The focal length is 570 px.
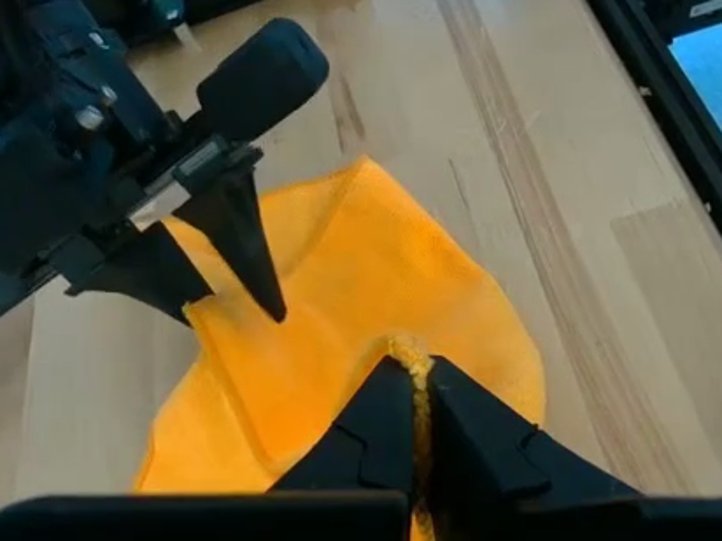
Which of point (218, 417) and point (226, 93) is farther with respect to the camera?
point (218, 417)

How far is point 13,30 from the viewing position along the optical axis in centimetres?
20.3

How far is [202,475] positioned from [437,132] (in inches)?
10.10

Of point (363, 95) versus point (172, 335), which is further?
point (363, 95)

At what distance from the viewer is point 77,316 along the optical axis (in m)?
0.38

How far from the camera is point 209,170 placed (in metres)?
0.23

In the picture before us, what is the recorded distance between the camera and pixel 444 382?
0.301 ft

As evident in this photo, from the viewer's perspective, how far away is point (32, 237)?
0.20 meters

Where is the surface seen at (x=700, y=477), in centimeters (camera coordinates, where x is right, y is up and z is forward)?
(15.3, -9.3, 25.0)

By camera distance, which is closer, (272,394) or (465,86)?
(272,394)

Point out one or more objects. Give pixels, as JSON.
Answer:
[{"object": "orange towel", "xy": [402, 347]}]

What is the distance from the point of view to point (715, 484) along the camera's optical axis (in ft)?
0.81

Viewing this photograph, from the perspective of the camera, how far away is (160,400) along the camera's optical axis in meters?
0.34

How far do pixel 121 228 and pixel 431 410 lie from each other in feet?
0.67

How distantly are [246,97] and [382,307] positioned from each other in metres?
0.15

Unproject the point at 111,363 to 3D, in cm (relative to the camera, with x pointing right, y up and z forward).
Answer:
(-15.9, -5.9, 35.8)

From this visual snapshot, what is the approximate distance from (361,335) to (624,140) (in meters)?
0.20

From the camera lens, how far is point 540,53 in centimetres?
39.1
